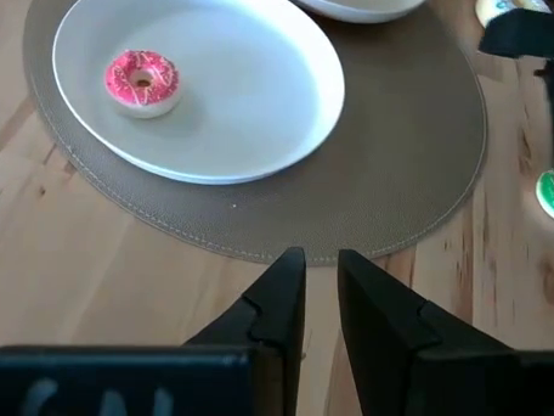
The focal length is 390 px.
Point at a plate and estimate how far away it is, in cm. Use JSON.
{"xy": [254, 117], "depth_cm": 29.4}
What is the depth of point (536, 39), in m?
0.273
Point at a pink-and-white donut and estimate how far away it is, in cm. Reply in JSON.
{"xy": [142, 74], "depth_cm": 26.6}
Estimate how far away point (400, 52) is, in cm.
38.0
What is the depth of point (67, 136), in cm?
25.3
